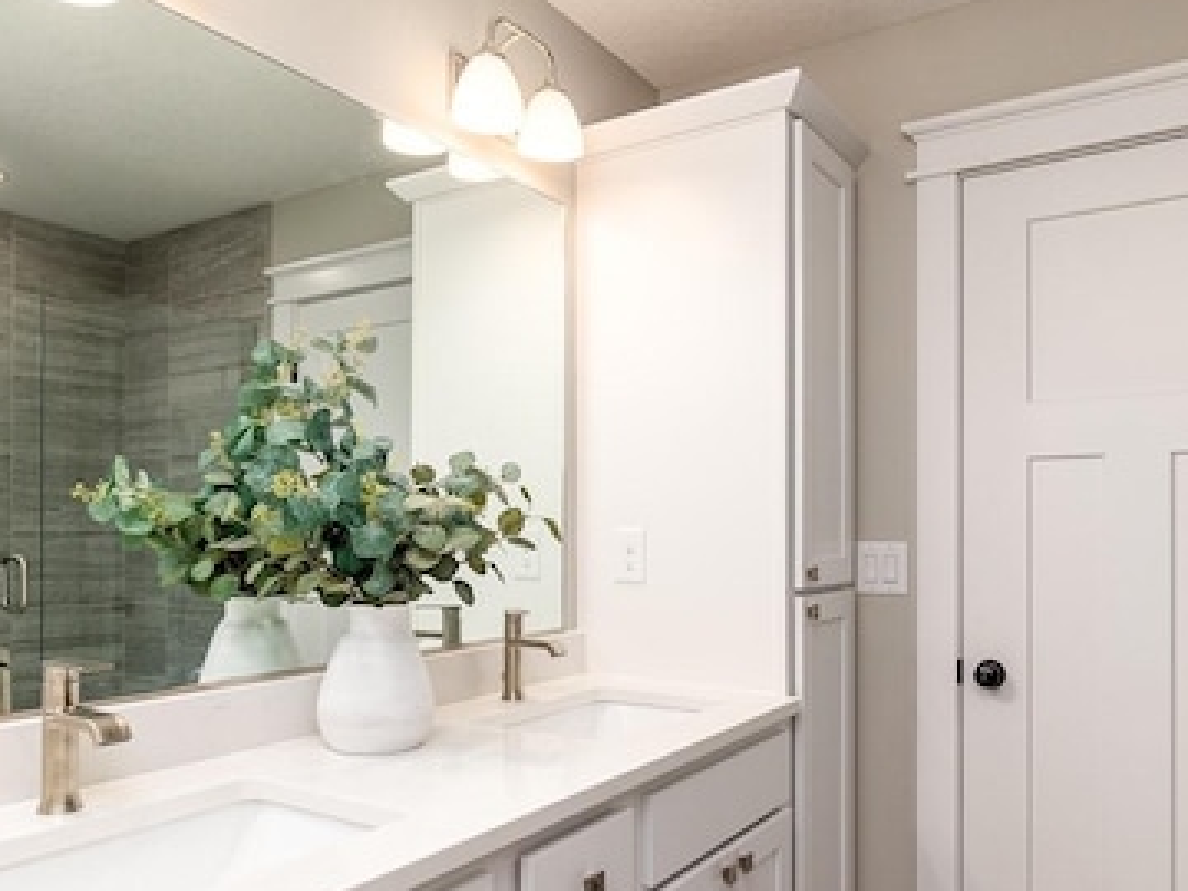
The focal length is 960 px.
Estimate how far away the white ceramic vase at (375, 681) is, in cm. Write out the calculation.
Edges: (374, 606), (374, 755)
Real size ≈ 22.9 cm
Size in pixels = 755 − 606 = 149 px
Distance = focal length × real size ÷ size in pixels = 960 × 22.9 ÷ 149 = 147.5 cm
